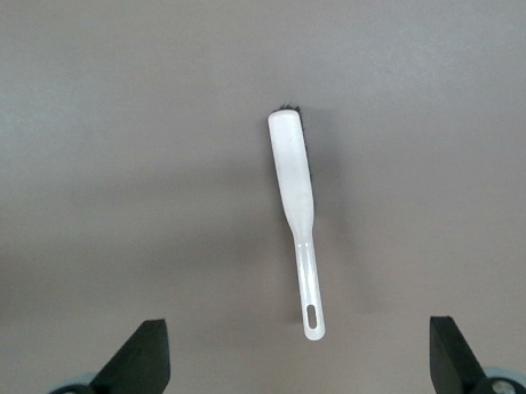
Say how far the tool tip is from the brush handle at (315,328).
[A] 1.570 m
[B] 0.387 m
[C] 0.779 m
[B]

